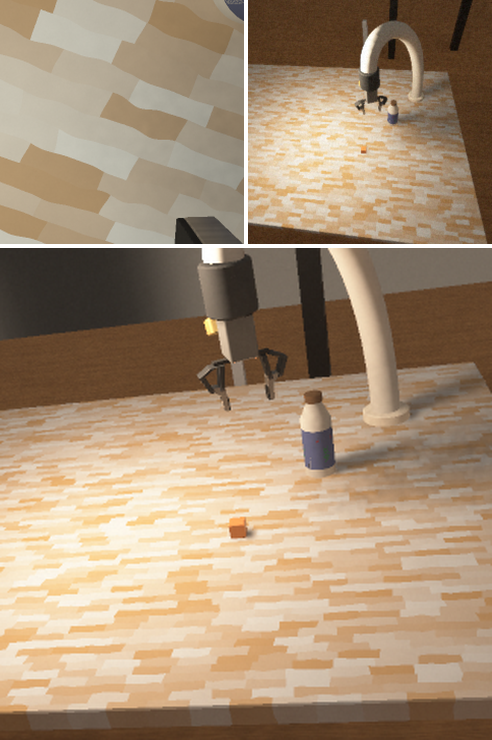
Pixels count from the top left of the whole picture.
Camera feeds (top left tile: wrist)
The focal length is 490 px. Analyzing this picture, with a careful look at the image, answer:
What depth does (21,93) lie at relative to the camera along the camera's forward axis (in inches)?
10.74

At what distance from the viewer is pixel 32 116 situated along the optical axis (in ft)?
0.908

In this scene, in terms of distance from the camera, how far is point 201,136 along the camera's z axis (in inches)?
11.78

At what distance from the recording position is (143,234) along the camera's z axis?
30.6cm

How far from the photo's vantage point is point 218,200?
31.0 centimetres

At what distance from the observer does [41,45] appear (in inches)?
10.61

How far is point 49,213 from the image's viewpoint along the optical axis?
0.291 m

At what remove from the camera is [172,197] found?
304 mm
